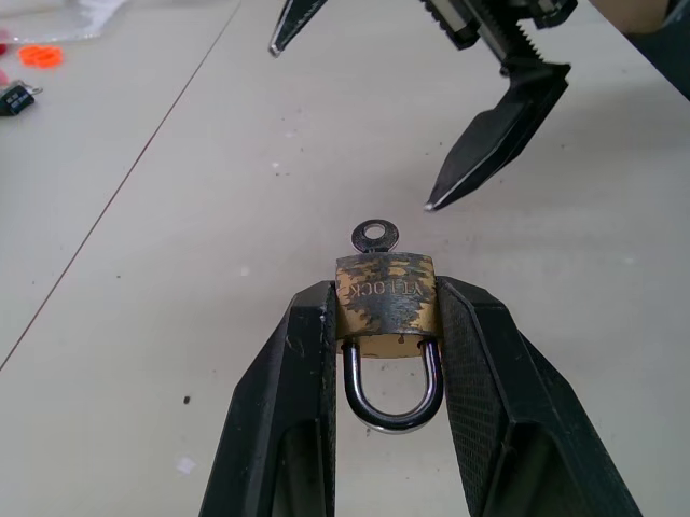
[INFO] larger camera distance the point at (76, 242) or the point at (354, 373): the point at (76, 242)
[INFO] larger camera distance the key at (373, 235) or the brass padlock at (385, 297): the key
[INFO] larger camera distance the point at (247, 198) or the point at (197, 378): the point at (247, 198)
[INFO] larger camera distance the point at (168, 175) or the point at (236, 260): the point at (168, 175)
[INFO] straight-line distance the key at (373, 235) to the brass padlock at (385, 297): 30 millimetres
